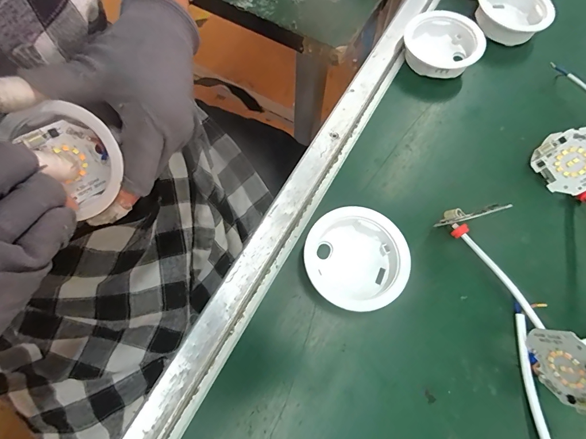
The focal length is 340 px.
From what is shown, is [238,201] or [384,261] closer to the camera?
[384,261]

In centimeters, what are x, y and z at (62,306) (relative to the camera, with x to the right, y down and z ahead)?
(-19.6, 7.4, 29.1)

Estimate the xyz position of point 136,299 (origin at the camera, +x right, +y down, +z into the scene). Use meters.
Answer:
(-0.148, 0.076, 0.323)

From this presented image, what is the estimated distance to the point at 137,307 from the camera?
0.321 metres

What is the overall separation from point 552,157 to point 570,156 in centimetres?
1.1

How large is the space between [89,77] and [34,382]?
309 millimetres

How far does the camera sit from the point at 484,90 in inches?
13.23

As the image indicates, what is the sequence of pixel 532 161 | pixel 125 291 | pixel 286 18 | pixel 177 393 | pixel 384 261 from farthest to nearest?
pixel 286 18, pixel 125 291, pixel 532 161, pixel 384 261, pixel 177 393

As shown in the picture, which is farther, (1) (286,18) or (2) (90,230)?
(1) (286,18)

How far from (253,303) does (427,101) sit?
10.16 inches

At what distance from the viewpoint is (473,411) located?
8.81 inches

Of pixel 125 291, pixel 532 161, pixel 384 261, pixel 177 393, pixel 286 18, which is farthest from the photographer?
pixel 286 18

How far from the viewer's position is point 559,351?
0.212 metres

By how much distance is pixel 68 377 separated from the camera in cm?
33.0

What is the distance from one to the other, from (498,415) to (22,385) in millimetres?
423

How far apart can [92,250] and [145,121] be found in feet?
0.457

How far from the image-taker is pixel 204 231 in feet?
1.284

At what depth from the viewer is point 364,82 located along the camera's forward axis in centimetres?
31.7

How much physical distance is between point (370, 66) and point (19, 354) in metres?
0.436

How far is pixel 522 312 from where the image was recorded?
0.796ft

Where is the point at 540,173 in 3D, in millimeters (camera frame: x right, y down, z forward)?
(210, -39, 290)

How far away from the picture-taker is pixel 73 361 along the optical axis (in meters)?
0.334

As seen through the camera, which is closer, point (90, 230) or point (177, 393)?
point (177, 393)
